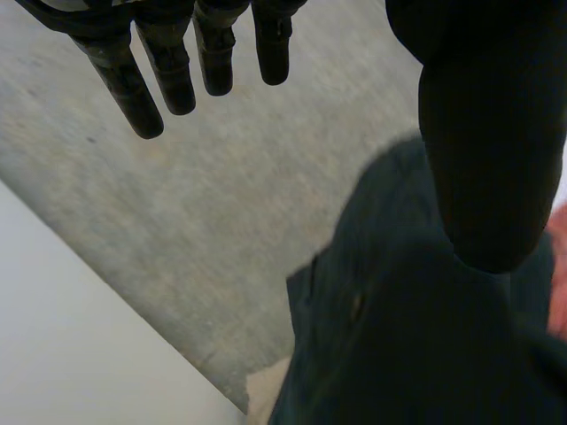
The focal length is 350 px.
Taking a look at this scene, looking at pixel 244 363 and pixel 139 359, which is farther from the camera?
pixel 244 363

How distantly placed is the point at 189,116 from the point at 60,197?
0.684 feet

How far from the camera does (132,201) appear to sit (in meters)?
0.482

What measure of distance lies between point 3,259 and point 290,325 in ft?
1.236

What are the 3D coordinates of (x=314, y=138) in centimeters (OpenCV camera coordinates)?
(4.4, -11.1, 50.2)

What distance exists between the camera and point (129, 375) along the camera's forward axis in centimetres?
40.1

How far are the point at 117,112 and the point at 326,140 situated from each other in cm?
29.3

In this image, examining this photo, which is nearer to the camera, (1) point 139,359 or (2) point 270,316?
(1) point 139,359

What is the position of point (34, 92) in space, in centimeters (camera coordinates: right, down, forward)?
(-33.5, -16.6, 46.3)

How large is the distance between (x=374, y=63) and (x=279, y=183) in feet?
0.736

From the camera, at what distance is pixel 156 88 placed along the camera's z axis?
1.552 ft

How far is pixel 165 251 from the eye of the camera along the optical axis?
0.490m

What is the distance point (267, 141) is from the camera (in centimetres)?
49.5

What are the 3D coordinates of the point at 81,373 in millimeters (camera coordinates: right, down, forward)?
(-216, 168, 366)

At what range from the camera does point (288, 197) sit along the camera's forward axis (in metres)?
0.503

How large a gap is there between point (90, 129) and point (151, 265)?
204mm

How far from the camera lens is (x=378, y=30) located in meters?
0.503

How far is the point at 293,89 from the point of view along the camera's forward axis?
19.49 inches

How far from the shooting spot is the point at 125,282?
48.7cm

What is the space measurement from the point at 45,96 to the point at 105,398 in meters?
0.393
